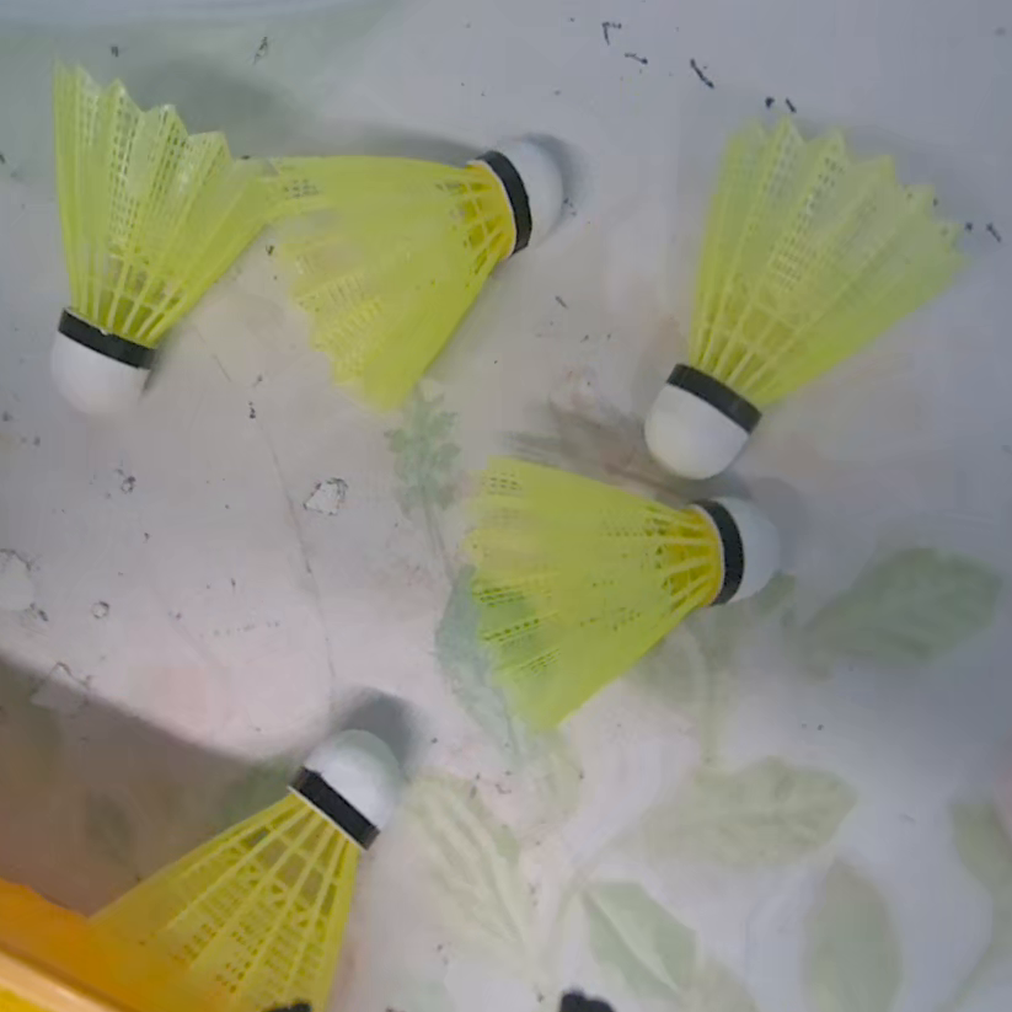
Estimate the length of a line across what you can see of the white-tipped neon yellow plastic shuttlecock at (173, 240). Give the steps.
Actual size ≈ 5.3 cm
Opposite edges: (63, 239), (252, 241)
Apparent size = √((252 - 63)² + (241 - 239)²) = 189 px
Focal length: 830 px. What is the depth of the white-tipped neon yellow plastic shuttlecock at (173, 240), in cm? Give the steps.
Distance = focal length × actual size / apparent size = 830 × 5.3 / 189 = 23.3 cm
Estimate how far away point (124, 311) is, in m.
0.24
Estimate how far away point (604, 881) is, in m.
0.23
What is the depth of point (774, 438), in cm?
24.2
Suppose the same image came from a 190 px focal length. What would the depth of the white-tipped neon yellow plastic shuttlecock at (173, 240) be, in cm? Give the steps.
Distance = focal length × actual size / apparent size = 190 × 5.3 / 189 = 5.3 cm
